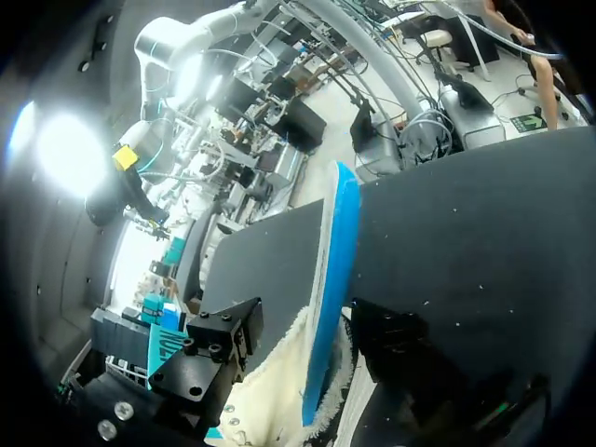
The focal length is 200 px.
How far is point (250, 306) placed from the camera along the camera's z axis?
0.327ft

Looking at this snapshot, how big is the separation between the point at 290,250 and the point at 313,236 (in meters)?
0.048

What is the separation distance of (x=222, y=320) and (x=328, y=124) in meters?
2.425

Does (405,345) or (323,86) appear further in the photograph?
(323,86)

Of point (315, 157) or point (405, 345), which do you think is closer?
point (405, 345)

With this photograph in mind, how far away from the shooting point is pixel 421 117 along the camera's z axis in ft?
2.091

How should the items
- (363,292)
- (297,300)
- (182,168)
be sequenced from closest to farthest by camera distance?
(363,292) < (297,300) < (182,168)

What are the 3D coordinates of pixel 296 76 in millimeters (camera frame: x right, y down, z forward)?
(-253, -3246, 3171)

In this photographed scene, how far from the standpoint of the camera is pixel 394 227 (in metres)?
0.174

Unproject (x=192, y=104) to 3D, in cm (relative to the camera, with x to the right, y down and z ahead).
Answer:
(-303.5, -332.4, 366.6)

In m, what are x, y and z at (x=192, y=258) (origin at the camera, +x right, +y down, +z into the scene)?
(-0.742, 0.168, 1.094)

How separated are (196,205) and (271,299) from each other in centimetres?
478.8

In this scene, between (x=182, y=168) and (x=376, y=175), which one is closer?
(x=376, y=175)

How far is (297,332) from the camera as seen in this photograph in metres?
0.141

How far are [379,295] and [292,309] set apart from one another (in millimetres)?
117

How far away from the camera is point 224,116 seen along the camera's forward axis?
177.9 cm

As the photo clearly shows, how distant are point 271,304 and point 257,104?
2300 mm

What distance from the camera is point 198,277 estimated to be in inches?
41.08

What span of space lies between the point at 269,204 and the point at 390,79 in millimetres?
1721

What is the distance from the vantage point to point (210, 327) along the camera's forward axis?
70 mm

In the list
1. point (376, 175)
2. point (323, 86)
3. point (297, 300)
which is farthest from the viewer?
point (323, 86)

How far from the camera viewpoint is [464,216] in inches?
4.85

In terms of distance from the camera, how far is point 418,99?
28.39 inches
